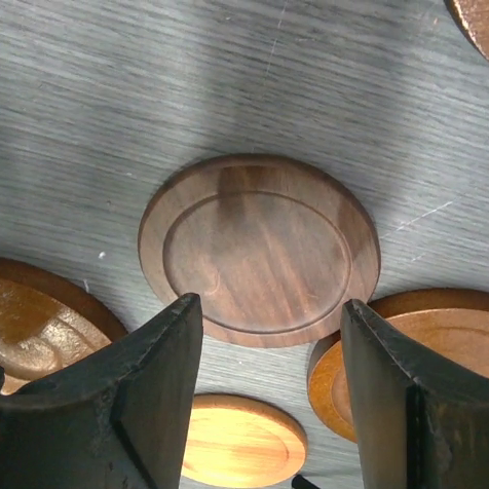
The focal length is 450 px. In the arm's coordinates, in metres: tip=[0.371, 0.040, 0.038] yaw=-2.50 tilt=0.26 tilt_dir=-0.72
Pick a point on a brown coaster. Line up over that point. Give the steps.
Brown coaster: pixel (258, 238)
Where the gripper would land: (274, 268)
Offset right in the image ≈ -0.005 m
Offset up in the image ≈ 0.013 m
Image right, in the arm's axes = (cos(yaw), sin(yaw)) = (cos(-2.50), sin(-2.50)) = (-0.801, -0.598)
Image up, in the arm's axes = (-sin(yaw), cos(yaw)) = (0.598, -0.801)
Move = offset right × image right + offset up × image up = -0.005 × (-0.801, -0.598) + 0.013 × (0.598, -0.801) = (0.012, -0.007) m
New position = tip + move = (0.371, 0.040) + (0.012, -0.007) = (0.383, 0.033) m
Length of the move = √(0.012² + (-0.007)²) = 0.014 m
Lined up before moving (within 0.02 m)? 0.014 < 0.02, so yes
